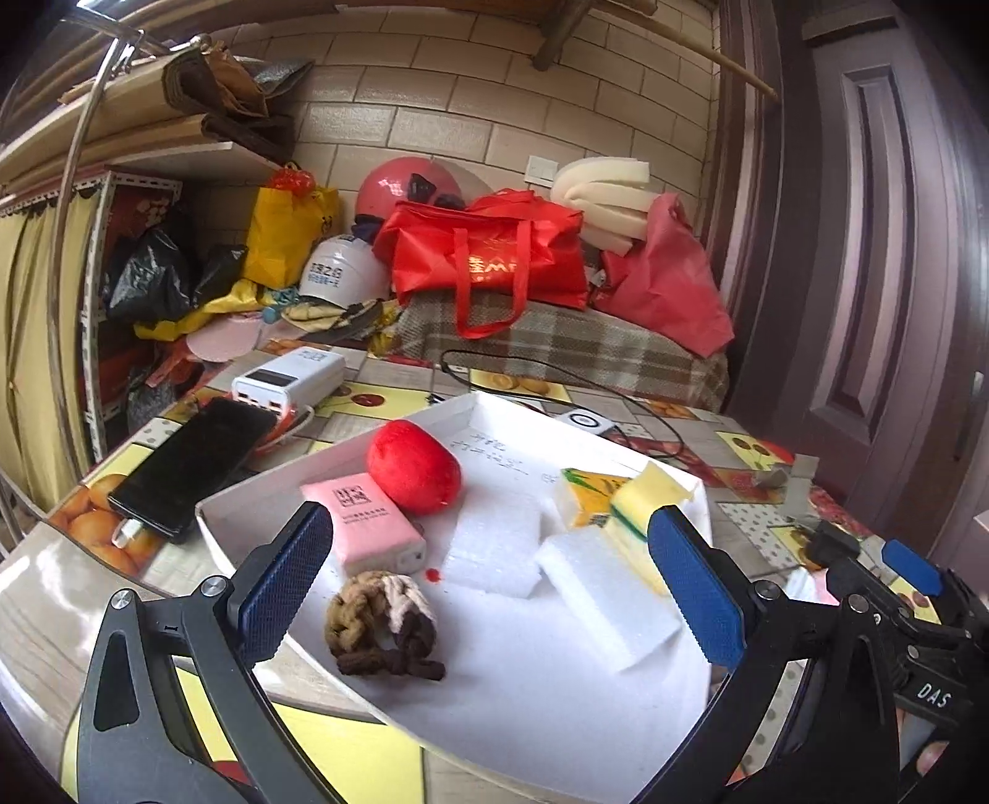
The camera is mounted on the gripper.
If the arm picks up the red plush ball and sets it down on the black phone, is its sideways motion in the image rightward? No
Starting above the black phone, does the gripper need to move right in the image to reach the pink tissue pack? Yes
Hit the white power bank sideways toward the nearest side edge of the frame. Which way is that, right or left? Left
With fake shallow focus locked on the nearest part of the scene, which of the red plush ball or the white power bank would look softer? The white power bank
If a depth image from this camera shows near things brighter, would the white power bank appear brighter than the black phone? No
